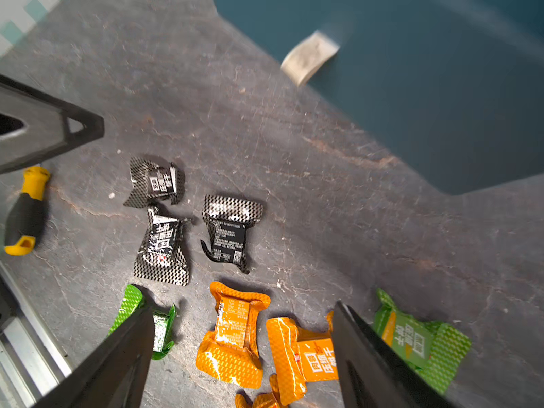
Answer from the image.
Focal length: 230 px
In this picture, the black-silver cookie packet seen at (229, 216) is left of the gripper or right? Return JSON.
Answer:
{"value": "left"}
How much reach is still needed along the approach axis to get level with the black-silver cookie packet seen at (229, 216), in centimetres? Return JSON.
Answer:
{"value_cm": 16.9}
